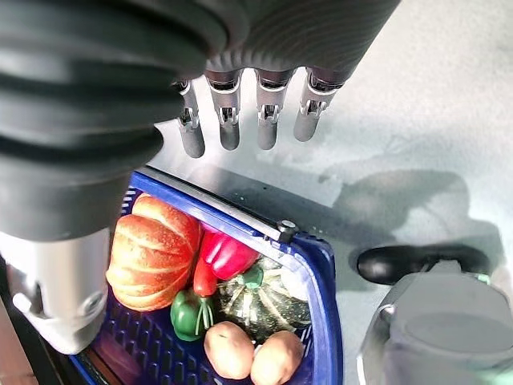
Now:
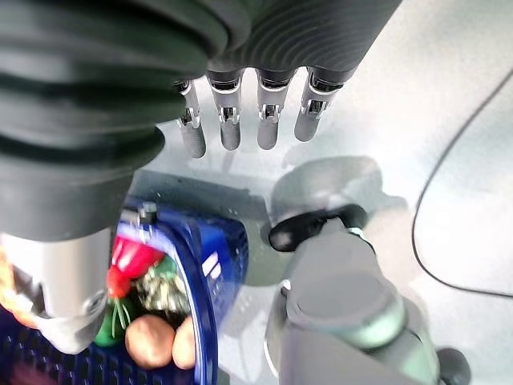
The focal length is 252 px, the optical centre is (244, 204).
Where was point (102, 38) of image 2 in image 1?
on the gripper
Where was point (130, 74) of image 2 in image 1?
on the gripper
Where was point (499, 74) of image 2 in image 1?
out of view
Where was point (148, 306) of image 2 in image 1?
[227, 311]
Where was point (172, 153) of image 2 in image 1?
[265, 162]
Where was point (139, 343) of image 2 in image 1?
[220, 348]
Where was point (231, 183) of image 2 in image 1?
[322, 200]
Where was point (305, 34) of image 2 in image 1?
on the gripper
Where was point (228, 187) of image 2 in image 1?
[318, 204]
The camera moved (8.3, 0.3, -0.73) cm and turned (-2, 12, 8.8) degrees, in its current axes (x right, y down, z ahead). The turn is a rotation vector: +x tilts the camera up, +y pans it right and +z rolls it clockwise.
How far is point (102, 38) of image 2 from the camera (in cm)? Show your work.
Same point in image 1: it moves with the camera, so can't triangulate
Estimated depth ≈ 4.1 cm
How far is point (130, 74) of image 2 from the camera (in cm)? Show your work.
Same point in image 1: it moves with the camera, so can't triangulate
Estimated depth ≈ 4.9 cm
